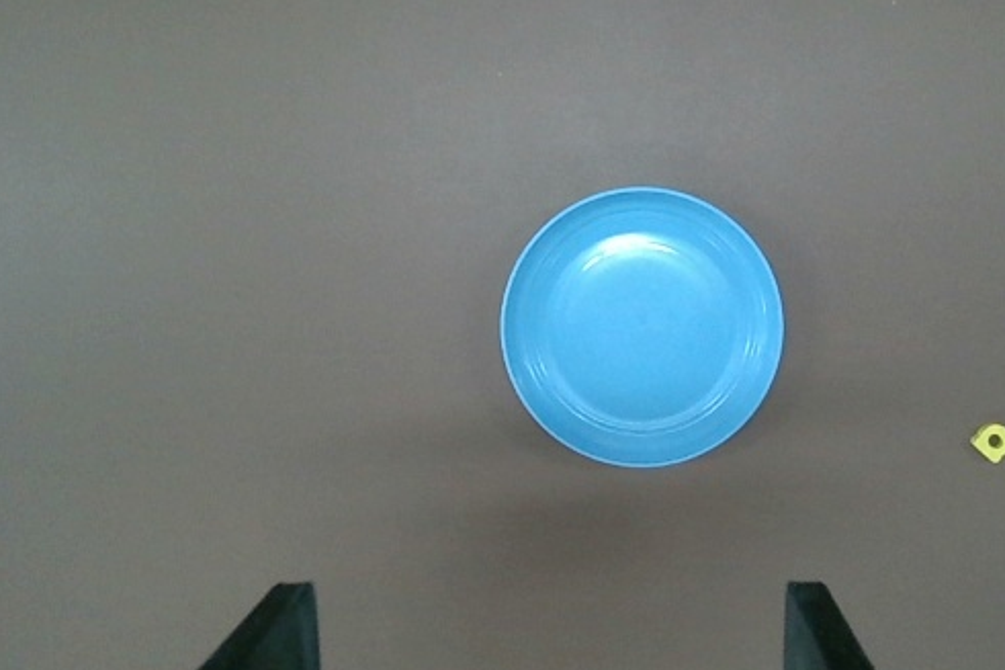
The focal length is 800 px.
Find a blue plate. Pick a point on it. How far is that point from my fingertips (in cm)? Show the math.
Where the fingertips would meet: at (554, 600), depth ≈ 16.4 cm
Blue plate: at (641, 306), depth ≈ 57.3 cm
Ahead = object depth − fingertip depth = 57.3 − 16.4 = 40.9 cm
Right of the fingertips ≈ 3.7 cm
Down from the fingertips ≈ -5.8 cm
Total distance = √(ahead² + right² + down²) = √(40.9² + 3.7² + (-5.8)²) = 41.5 cm
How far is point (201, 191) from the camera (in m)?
0.578
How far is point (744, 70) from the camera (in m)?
0.567
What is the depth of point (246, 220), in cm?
57.9
